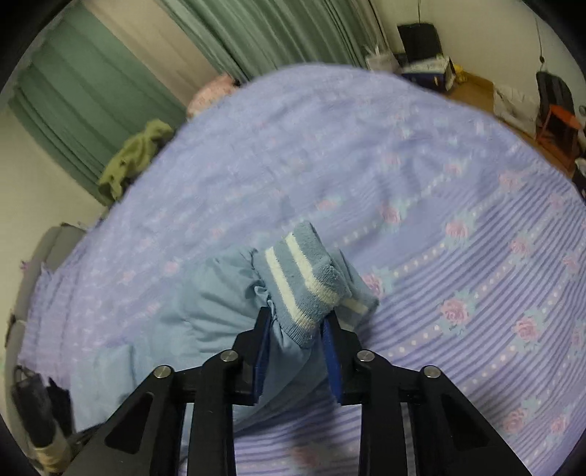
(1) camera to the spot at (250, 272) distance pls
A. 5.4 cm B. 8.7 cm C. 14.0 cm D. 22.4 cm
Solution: C
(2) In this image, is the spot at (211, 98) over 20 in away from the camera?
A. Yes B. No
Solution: A
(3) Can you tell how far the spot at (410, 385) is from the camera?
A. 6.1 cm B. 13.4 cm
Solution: A
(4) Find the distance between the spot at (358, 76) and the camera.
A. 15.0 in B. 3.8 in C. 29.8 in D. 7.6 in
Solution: A
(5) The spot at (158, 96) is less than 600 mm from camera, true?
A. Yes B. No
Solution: B
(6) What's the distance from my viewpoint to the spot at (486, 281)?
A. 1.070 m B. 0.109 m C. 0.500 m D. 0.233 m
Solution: B
